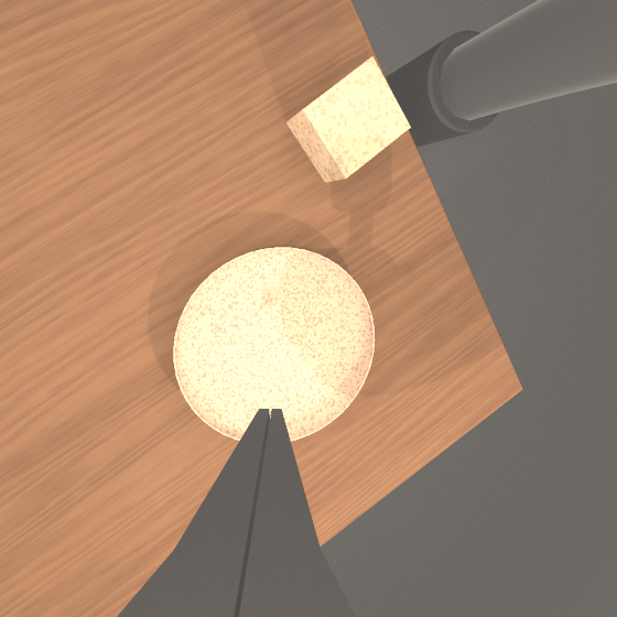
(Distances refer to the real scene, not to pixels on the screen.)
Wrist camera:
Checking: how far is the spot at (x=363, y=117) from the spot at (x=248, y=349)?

0.234 m

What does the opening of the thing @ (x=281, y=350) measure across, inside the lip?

0.193 m

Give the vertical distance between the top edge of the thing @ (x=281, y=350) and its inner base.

0.023 m

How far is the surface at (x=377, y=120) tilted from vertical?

90°

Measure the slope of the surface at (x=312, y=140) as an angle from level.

90°

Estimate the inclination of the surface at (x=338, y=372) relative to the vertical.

68°

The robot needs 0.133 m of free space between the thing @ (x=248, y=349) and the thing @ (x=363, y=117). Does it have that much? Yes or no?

no

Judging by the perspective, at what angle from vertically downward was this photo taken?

21°

